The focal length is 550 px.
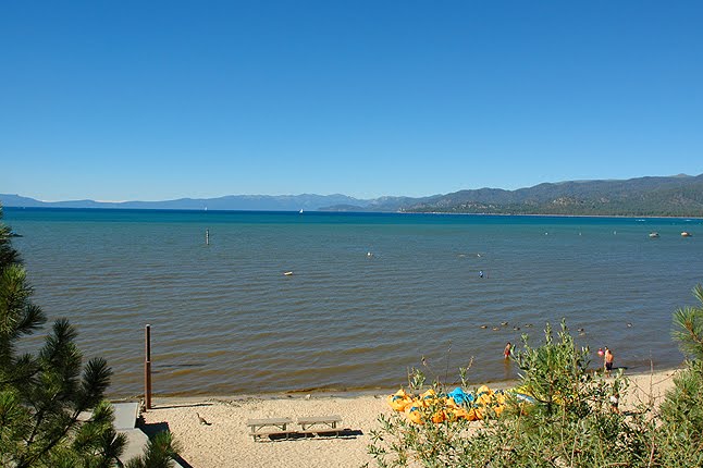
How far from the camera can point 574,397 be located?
183 inches

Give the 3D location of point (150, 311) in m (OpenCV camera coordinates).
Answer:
(-10.50, 4.09, 28.97)

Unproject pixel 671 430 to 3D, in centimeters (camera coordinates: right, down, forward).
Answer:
(254, 156, 433)

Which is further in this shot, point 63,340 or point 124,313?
point 124,313

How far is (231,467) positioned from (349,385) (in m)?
7.62

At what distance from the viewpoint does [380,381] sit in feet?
67.3

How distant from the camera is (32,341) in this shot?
22.3 m

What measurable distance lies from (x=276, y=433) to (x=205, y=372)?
6586 mm

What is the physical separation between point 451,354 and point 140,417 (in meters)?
13.1

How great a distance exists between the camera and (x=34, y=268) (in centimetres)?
4267

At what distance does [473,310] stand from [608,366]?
35.8 ft

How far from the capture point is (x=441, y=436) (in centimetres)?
490

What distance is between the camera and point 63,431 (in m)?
4.48

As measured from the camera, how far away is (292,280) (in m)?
40.7

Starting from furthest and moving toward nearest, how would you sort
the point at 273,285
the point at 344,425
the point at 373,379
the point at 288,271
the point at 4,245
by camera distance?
the point at 288,271
the point at 273,285
the point at 373,379
the point at 344,425
the point at 4,245

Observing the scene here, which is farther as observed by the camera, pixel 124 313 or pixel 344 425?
pixel 124 313

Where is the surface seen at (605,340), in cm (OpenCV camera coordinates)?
(1228, 514, 2654)

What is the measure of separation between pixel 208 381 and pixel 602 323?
21.1 meters

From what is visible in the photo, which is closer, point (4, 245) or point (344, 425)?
point (4, 245)

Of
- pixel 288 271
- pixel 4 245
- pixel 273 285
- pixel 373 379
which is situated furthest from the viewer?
pixel 288 271

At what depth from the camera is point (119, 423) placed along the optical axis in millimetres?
13513

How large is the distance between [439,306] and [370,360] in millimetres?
11089

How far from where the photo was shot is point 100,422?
4825mm
